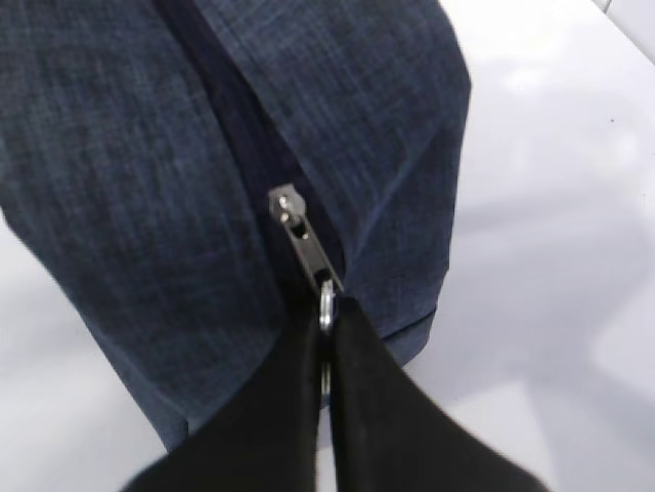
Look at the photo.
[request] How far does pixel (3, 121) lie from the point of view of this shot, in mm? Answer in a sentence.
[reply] In camera coordinates, pixel (3, 121) has a depth of 91 mm.
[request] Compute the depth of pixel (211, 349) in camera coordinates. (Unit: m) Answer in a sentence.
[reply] Pixel (211, 349) has a depth from the camera of 0.111 m.
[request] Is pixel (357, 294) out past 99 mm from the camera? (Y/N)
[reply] Y
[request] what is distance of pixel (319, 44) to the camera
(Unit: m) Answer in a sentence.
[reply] From the viewpoint of this photo, pixel (319, 44) is 0.104 m away.
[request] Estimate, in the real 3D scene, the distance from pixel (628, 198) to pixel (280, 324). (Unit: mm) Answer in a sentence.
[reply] A straight line from pixel (628, 198) to pixel (280, 324) would be 275 mm long.
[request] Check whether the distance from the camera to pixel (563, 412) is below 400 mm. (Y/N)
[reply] Y
